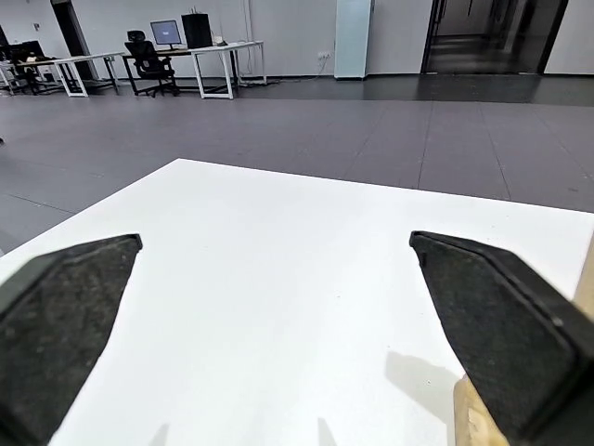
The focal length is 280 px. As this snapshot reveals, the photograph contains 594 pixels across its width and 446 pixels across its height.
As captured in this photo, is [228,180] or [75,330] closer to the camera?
[75,330]

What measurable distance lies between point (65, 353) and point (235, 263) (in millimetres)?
234

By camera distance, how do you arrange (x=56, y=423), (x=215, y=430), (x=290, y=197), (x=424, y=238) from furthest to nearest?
(x=290, y=197)
(x=215, y=430)
(x=424, y=238)
(x=56, y=423)

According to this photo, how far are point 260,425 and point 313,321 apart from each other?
83mm

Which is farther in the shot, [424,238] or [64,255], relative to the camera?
[424,238]

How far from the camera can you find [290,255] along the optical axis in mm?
303

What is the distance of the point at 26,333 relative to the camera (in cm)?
5.4

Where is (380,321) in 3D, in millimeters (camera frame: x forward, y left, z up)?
(228, -73, -73)

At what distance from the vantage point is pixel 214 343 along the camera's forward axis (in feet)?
0.73

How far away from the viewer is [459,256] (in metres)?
0.07

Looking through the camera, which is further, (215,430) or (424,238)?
(215,430)

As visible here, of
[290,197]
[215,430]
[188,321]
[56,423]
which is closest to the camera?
[56,423]

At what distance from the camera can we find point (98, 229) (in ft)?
1.24

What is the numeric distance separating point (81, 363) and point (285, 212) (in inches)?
12.34

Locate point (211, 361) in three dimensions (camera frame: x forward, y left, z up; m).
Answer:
(0.210, 0.059, -0.098)

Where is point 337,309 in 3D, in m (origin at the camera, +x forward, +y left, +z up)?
(0.240, -0.040, -0.068)

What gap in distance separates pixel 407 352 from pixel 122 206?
42.1 centimetres

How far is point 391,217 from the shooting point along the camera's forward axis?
34.2 cm

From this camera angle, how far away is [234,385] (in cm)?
19.5

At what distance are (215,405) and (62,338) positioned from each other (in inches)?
5.99

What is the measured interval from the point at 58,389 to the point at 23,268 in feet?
0.09

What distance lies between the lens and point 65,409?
65 millimetres

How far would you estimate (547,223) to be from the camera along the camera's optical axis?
310 millimetres
